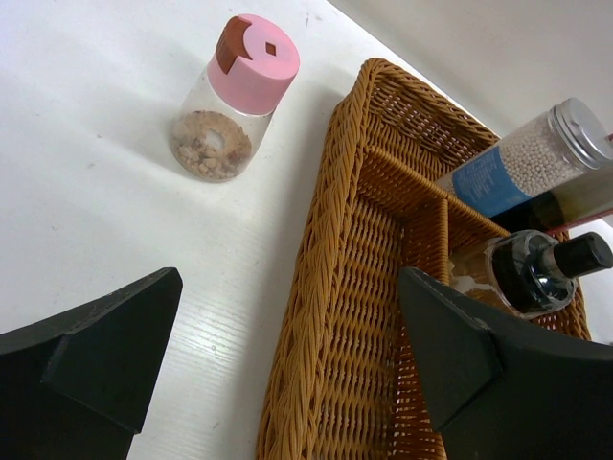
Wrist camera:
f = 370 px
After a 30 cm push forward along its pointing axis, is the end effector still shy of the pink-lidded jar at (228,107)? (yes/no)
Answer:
No.
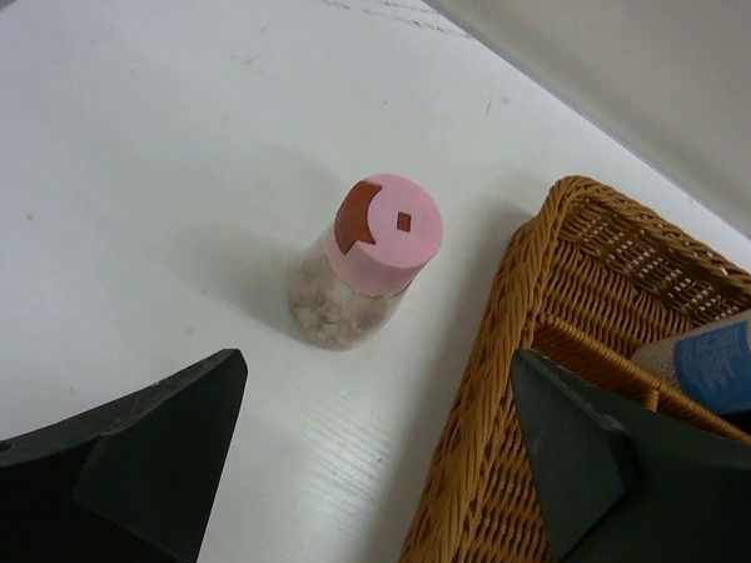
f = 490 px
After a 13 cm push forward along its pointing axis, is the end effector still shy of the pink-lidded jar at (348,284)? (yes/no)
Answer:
No.
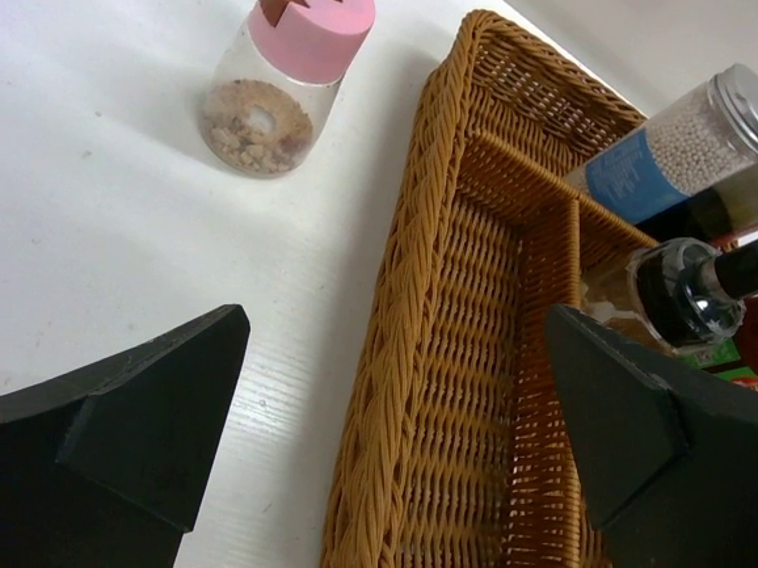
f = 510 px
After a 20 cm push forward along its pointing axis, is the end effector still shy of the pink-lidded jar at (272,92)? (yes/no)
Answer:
No.
